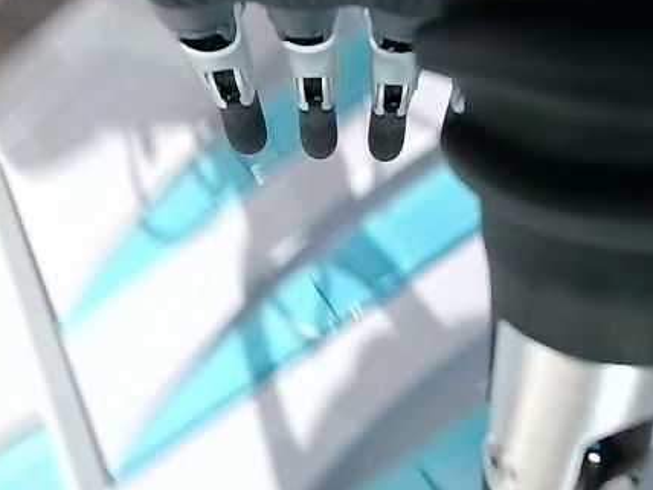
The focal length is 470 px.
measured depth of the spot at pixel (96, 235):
28.3 centimetres
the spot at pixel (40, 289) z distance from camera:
28.6 centimetres
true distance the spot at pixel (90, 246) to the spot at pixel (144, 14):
16.6 centimetres
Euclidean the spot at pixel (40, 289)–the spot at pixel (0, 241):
5.6 centimetres
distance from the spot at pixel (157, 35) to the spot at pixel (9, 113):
13.4 centimetres
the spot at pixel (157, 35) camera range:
32.3 centimetres
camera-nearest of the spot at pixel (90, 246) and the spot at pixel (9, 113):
The spot at pixel (90, 246)
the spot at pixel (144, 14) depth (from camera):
33.7 centimetres
